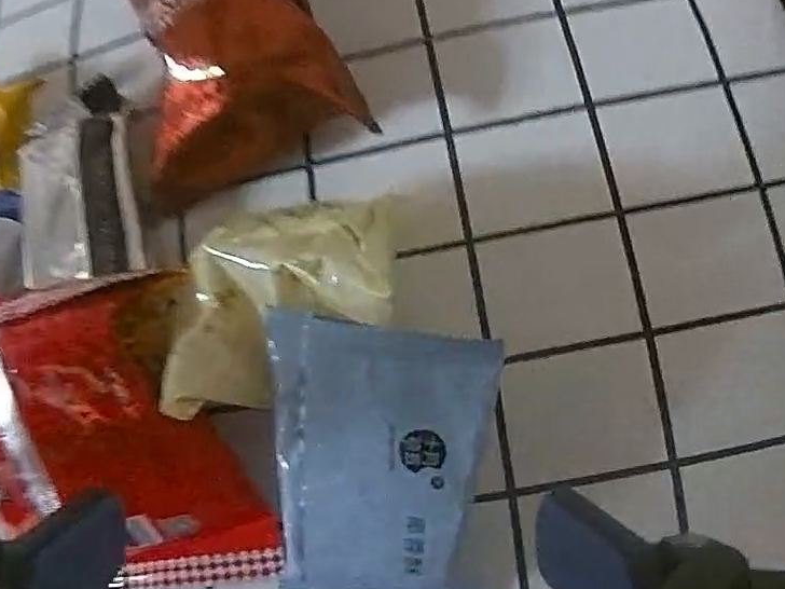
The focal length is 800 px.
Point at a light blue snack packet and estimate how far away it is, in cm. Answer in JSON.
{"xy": [377, 414], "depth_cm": 19.8}
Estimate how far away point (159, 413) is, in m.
0.210
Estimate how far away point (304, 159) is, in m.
0.267
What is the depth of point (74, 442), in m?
0.214
